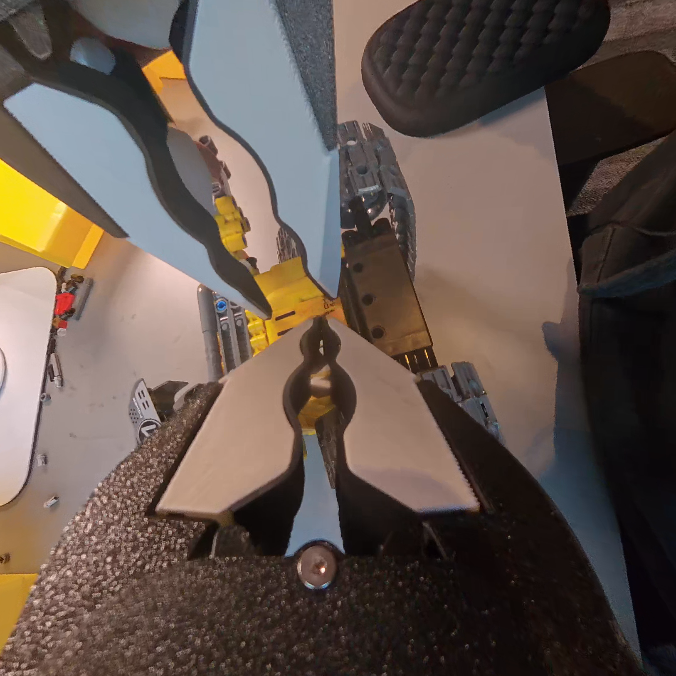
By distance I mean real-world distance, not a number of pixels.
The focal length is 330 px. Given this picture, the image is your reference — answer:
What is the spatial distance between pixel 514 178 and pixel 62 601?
12.84 inches

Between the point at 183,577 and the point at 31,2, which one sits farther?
the point at 31,2

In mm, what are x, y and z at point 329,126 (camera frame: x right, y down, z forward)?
(-3, -57, 94)

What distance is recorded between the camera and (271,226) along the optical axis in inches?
11.81

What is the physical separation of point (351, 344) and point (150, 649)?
8.8 cm

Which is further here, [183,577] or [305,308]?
[305,308]

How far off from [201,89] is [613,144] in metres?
0.393

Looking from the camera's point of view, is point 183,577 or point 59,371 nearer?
point 183,577

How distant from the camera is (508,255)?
0.830ft

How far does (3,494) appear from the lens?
0.273m

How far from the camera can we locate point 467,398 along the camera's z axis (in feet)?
0.425

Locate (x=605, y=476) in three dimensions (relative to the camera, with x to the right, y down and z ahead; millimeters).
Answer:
(161, 84, 204)

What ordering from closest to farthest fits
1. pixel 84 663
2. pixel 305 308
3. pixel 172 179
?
pixel 84 663
pixel 172 179
pixel 305 308

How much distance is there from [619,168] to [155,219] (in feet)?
4.391

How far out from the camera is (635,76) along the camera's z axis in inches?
13.51

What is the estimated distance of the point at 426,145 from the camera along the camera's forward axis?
0.292 meters

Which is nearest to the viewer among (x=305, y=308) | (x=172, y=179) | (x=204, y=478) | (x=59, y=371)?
(x=204, y=478)

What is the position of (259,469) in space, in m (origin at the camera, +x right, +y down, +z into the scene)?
(-0.017, 0.028, 0.070)

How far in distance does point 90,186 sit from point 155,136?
2.4cm

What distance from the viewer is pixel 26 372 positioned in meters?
0.304

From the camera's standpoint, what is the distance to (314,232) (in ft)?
0.385

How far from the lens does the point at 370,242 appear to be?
15.4 centimetres

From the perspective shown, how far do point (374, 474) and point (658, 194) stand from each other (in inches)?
8.64
